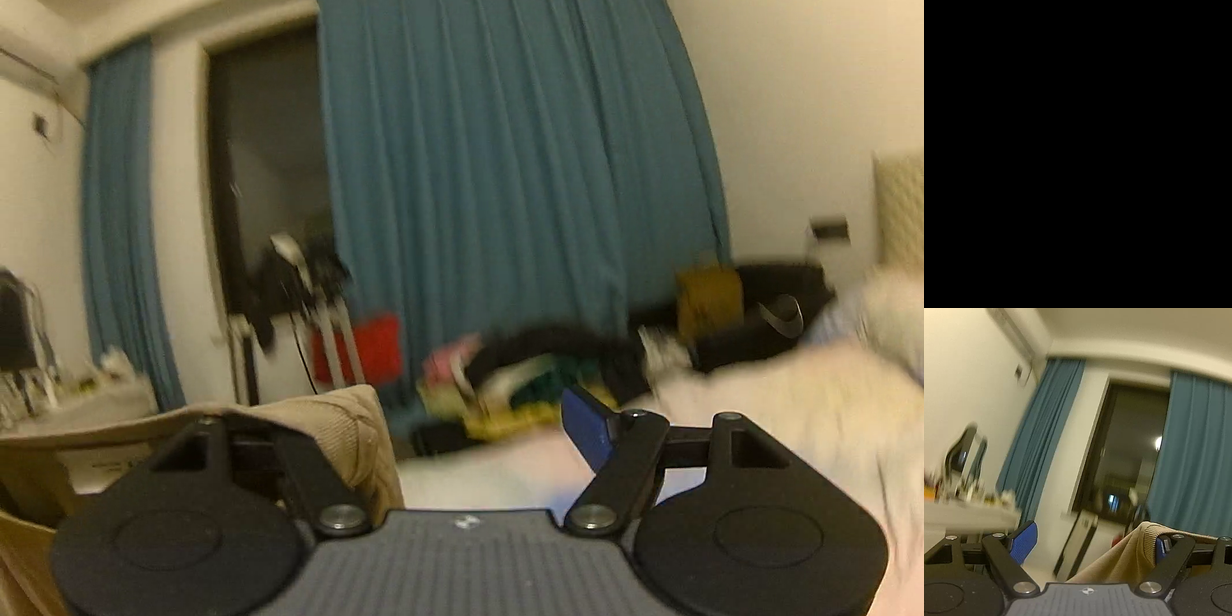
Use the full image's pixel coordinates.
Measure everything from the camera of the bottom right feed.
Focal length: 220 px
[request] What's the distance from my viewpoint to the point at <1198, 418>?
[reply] Approximately 1.83 metres.
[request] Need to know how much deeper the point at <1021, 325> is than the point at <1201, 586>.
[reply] Approximately 1.96 metres.
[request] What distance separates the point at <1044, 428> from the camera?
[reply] Approximately 2.36 metres.
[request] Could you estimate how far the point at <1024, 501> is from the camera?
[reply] Approximately 2.13 metres.
